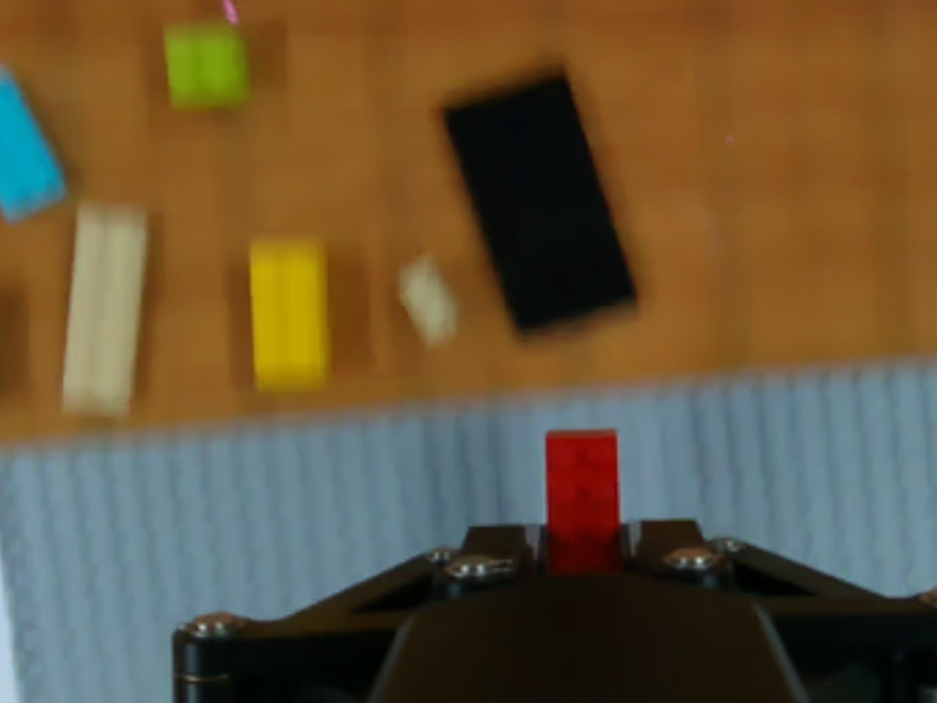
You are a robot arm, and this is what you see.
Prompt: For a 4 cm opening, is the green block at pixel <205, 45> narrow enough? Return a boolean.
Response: True

